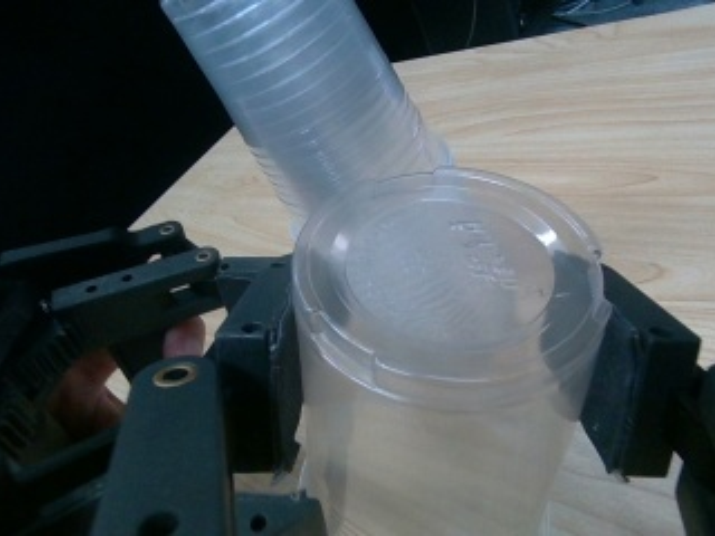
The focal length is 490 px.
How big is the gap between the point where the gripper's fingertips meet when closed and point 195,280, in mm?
77

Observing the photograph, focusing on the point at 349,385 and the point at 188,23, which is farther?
the point at 188,23

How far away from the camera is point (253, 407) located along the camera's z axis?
7.8 cm

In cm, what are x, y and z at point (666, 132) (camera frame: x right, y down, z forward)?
(17.6, -7.7, 26.4)

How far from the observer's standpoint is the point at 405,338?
0.078 meters

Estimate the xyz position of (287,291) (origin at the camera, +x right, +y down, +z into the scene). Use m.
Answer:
(-0.013, 0.004, 0.089)

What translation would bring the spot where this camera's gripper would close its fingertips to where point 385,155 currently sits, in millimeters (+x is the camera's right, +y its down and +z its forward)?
(-6, -43, 45)

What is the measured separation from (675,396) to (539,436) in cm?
2.2

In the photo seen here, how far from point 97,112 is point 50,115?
0.076 m

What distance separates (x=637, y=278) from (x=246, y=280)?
0.562ft

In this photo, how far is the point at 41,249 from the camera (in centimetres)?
15.6

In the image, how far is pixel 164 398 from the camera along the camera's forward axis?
0.217 ft

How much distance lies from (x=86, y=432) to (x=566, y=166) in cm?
27.3

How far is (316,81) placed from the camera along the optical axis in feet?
0.466

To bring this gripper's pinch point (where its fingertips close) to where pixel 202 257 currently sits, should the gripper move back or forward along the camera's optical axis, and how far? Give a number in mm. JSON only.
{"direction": "forward", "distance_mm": 45}

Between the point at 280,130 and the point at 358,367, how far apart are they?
3.88 inches

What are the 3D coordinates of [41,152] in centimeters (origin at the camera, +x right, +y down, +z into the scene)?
(-54.1, -19.8, 85.9)

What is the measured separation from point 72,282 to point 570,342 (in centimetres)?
15.0

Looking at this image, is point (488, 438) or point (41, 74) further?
point (41, 74)

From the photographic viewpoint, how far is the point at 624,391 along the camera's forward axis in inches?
2.95

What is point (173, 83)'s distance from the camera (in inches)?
38.99

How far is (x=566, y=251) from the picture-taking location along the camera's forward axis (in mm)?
88

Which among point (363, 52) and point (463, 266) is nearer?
point (463, 266)

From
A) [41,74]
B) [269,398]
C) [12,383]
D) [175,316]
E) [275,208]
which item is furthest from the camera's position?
[41,74]

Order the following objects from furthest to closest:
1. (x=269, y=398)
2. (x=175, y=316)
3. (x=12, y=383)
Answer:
(x=175, y=316) → (x=12, y=383) → (x=269, y=398)

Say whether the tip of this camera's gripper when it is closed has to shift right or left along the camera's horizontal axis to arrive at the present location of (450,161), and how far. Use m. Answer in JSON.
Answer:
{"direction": "right", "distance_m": 0.020}

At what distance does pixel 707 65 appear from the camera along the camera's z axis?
0.287m
